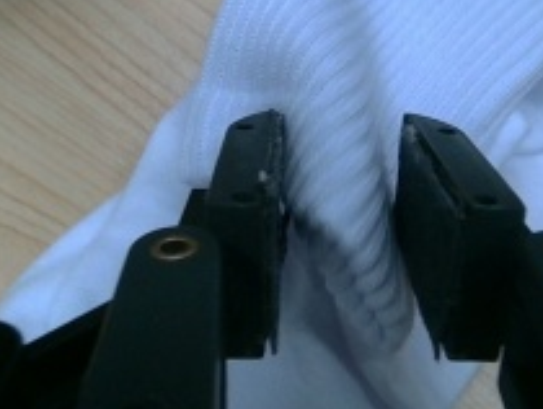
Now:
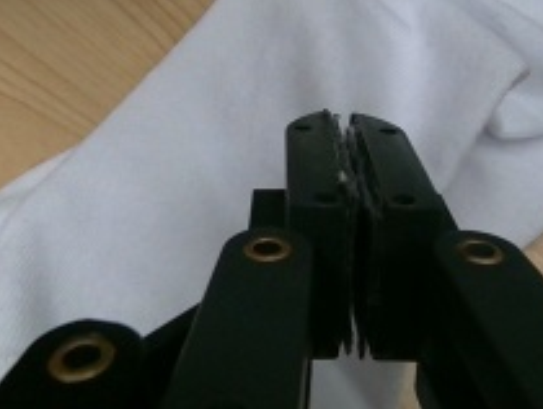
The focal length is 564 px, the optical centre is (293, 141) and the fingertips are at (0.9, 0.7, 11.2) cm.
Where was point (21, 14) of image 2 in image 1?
out of view
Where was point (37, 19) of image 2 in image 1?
[9, 122]
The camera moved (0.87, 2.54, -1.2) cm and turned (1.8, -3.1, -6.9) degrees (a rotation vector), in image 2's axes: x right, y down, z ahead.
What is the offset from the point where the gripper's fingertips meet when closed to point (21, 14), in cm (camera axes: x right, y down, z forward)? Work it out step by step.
Same point in image 1: out of view, so can't triangulate
Depth ≈ 15.5 cm
Right of the camera = (x − centre x) × depth / focal length = (21 − 293) × 15.5 / 564 = -7.5 cm
Down from the camera = (y − centre y) × depth / focal length = (14 − 141) × 15.5 / 564 = -3.5 cm
Offset = (right, down, depth) − fingertips = (-7.5, -3.5, 15.5) − (0.9, 0.7, 11.2) = (-8.4, -4.2, 4.3) cm
Is that point where the fingertips would close? no
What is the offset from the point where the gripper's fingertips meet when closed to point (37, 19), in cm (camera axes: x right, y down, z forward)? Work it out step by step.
Same point in image 1: (9, 122)
Lens distortion: small
Without the rotation = (9, 122) rotated by (-1.8, 3.1, 6.9) degrees = (50, 109)
Disparity in y = 109 − 19 = 90 px
Pixels from centre = 109 − 141 = -32 px
Depth = (focal length × move down − pixels from centre × move ahead) / disparity = (564 × 2.54 − (-32) × (-1.2)) / 90 = (1432.56 − 38.4) / 90 = 1394.16 / 90 = 15.5 cm
Right of the camera = (x − centre x) × depth / focal length = (37 − 293) × 15.5 / 564 = -7.0 cm
Down from the camera = (y − centre y) × depth / focal length = (19 − 141) × 15.5 / 564 = -3.4 cm
Offset = (right, down, depth) − fingertips = (-7.0, -3.4, 15.5) − (0.9, 0.7, 11.2) = (-7.9, -4.1, 4.3) cm
Is that point where the fingertips would close? no
